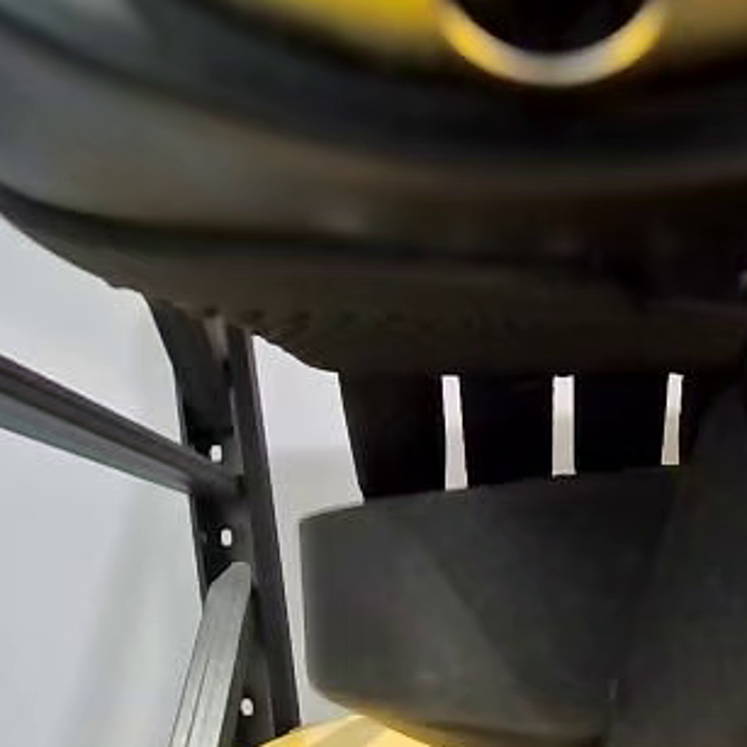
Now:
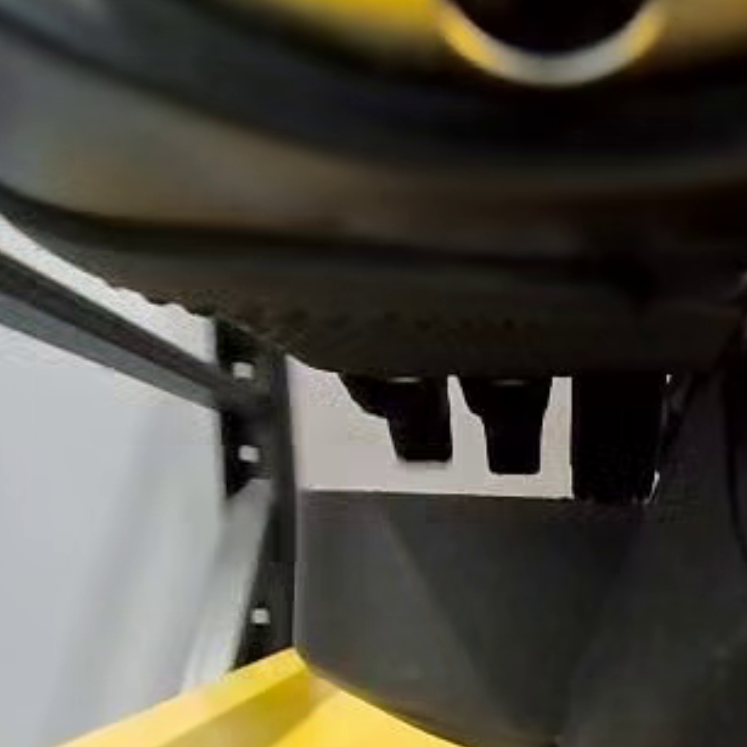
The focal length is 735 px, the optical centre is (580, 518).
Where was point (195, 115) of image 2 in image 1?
on the gripper
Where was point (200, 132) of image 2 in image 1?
on the gripper
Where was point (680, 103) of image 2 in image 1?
on the gripper
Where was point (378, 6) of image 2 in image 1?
on the gripper
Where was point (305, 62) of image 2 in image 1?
on the gripper
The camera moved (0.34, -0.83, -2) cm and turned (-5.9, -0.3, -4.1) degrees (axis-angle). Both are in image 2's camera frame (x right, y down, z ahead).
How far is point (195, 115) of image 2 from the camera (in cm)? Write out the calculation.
In image 1: it moves with the camera, so can't triangulate
Depth by eye ≈ 4.6 cm
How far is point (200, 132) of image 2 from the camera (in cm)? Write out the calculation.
In image 1: it moves with the camera, so can't triangulate
Depth by eye ≈ 4.7 cm
